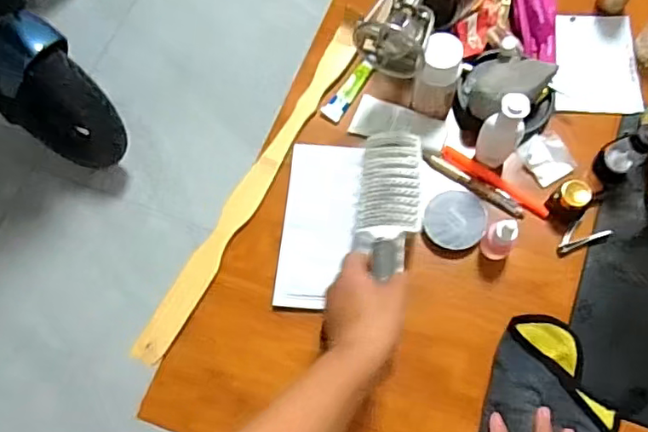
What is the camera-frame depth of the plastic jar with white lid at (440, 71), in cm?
63.7
